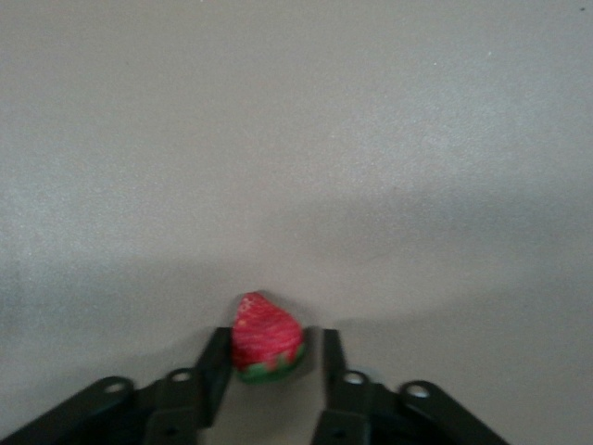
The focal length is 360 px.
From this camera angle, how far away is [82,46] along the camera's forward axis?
15.4 centimetres

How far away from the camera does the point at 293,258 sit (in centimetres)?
16.3

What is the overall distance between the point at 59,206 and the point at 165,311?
2.54 inches

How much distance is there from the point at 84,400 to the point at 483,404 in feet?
0.558

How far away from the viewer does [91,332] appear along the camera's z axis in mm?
156

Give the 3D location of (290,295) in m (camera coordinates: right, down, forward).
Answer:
(-0.004, 0.031, 0.163)

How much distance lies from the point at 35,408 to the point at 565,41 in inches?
11.69

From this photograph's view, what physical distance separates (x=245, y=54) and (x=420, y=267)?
126 millimetres

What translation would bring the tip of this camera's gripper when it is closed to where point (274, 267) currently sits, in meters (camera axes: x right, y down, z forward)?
(-0.001, -0.044, -0.002)

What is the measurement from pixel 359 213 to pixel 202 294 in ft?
0.261

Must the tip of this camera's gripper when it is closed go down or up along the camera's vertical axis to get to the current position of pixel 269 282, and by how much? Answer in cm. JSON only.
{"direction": "up", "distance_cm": 3.7}

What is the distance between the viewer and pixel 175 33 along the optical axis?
157 mm

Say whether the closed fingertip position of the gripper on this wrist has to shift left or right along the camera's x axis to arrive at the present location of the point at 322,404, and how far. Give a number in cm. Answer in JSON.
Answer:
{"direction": "right", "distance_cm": 2.1}

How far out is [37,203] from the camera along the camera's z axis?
15.3 centimetres

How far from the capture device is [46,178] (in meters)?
0.153

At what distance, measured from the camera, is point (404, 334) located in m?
0.168

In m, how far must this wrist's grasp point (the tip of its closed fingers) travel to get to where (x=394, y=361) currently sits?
0.055

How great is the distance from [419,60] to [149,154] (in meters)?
0.130

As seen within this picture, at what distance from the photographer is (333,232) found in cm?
16.5

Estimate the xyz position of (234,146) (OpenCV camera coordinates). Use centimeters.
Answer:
(-2.9, -3.5, 16.0)

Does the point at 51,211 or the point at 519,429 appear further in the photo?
the point at 519,429

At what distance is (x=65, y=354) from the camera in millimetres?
155

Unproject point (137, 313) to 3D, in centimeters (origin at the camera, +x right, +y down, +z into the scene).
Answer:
(-7.1, 3.9, 15.8)
